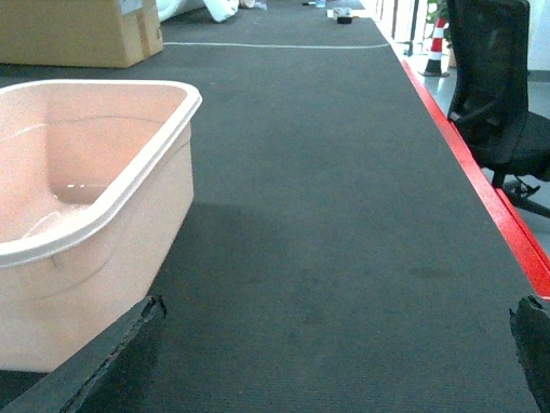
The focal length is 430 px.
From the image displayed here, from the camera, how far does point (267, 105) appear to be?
93.1 cm

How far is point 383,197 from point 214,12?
1.634m

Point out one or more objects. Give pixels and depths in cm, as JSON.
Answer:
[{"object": "black office chair", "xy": [510, 82], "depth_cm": 145.0}]

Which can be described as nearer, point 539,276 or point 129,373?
point 129,373

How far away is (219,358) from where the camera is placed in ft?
1.172

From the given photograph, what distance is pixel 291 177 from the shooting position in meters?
0.639

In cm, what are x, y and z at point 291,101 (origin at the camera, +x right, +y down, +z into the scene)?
(3.6, -23.2, 95.8)

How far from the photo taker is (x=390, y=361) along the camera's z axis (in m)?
0.348

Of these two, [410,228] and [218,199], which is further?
[218,199]

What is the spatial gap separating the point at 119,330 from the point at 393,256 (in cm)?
41.1

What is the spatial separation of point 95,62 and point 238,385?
3.707 ft

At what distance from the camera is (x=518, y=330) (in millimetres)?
97

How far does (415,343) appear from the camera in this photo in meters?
0.362

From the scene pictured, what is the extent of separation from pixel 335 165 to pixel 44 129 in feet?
1.305

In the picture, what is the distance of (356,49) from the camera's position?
55.47 inches

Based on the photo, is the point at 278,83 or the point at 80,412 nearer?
the point at 80,412

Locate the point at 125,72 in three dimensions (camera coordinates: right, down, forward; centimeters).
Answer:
(-39.2, -35.2, 116.5)

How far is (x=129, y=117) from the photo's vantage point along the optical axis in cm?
52.3
